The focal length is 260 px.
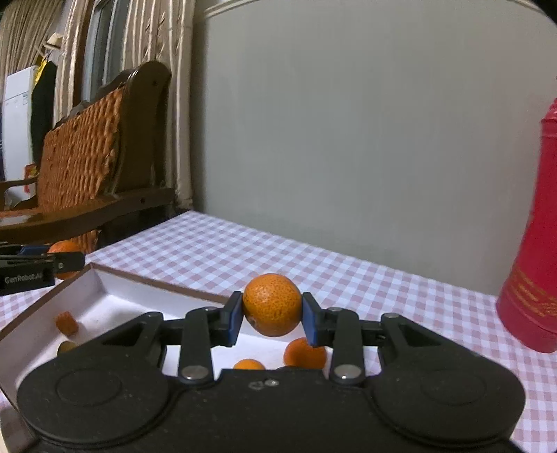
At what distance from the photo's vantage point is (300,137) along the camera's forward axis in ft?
1.55

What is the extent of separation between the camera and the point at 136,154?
548 millimetres

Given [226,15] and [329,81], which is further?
[226,15]

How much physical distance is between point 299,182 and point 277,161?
0.07 metres

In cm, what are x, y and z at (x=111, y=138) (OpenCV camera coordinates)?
(-39.5, -23.7, 51.6)

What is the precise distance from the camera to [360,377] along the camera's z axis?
0.05 metres

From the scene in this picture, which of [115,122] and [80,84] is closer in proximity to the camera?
[115,122]

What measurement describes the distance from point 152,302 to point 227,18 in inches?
25.10

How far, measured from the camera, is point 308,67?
414mm

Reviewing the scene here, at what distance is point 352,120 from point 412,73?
0.14 meters

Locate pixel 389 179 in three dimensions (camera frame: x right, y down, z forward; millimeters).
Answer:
(200, -95, 403)

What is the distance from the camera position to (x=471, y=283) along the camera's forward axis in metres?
0.36

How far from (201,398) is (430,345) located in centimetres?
7.0

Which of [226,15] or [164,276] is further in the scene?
[226,15]

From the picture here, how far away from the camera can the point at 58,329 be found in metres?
0.20

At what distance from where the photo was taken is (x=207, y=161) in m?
0.63

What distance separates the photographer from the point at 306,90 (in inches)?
17.10

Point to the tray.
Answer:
(35, 307)
